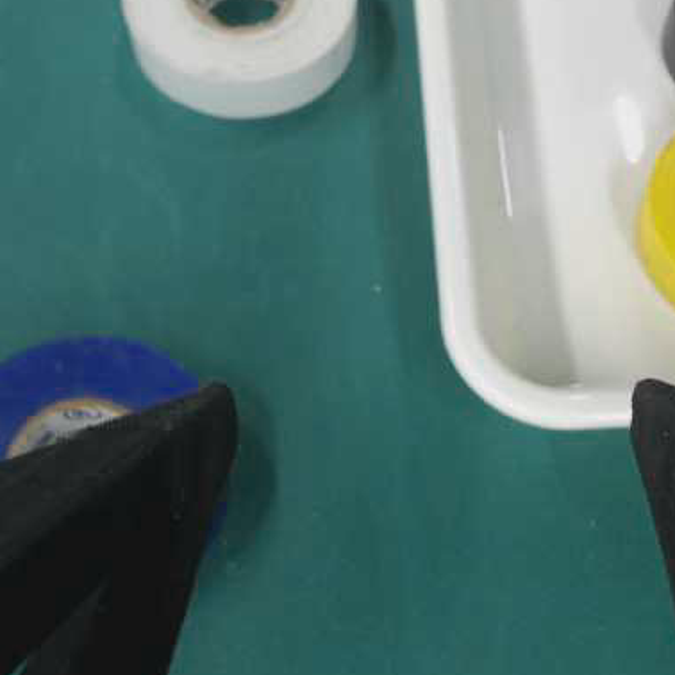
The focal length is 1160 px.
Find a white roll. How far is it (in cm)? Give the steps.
Pixel: (266, 68)
Opposite edges: (127, 25), (354, 25)
Span in the image = 354 - 127 = 227 px
Physical span ≈ 7.3 cm
Depth = focal length · physical span / span in the image = 1160 · 7.3 / 227 = 37.3 cm
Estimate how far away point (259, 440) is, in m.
0.331
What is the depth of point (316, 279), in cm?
35.5
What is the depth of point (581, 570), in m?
0.320
